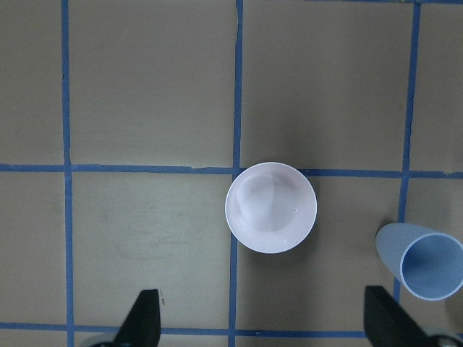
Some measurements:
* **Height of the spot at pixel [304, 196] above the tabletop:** 2.8 centimetres
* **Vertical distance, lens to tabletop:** 47.7 centimetres
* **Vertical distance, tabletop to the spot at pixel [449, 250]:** 8.0 centimetres
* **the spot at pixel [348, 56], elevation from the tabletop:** 0.0 centimetres
